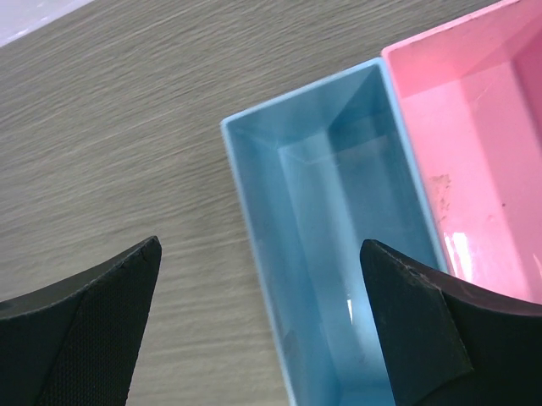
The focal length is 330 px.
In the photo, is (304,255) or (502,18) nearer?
(502,18)

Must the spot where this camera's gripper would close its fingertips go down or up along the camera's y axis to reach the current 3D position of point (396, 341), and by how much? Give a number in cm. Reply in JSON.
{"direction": "down", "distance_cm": 2.8}

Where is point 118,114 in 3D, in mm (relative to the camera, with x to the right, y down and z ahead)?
(-118, -70, 255)

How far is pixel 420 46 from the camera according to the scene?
0.14 meters

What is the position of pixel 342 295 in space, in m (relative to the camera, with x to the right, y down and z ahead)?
(0.043, 0.055, 0.203)

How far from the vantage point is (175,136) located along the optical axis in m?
0.24

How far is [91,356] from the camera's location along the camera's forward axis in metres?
0.09

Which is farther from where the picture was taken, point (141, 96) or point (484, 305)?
point (141, 96)

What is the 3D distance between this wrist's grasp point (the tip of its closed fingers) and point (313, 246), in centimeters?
6.6

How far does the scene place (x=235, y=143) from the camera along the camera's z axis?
0.509 ft

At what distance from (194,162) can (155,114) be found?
0.05 meters

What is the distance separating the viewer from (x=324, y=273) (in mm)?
206

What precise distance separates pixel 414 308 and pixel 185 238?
0.17m

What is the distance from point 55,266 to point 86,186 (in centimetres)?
7.2

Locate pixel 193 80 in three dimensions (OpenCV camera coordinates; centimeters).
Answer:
(-5.6, -8.9, 23.7)

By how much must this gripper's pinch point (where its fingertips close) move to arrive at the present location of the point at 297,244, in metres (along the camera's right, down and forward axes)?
(0.019, 0.006, 0.054)

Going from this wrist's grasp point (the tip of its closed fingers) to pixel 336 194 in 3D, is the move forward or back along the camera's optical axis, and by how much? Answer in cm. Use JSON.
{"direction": "forward", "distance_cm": 5.5}

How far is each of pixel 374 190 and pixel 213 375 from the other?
16.4cm

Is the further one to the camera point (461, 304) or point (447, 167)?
point (447, 167)

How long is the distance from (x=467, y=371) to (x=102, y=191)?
0.26 meters

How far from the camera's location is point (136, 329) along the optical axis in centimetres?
12.2

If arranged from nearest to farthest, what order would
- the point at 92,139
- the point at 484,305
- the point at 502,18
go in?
the point at 484,305 → the point at 502,18 → the point at 92,139

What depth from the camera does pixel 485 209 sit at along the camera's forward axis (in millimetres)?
181

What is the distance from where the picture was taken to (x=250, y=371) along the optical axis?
21.9 cm

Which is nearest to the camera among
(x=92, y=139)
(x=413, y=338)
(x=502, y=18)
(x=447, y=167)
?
(x=413, y=338)

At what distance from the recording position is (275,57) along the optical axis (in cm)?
22.0
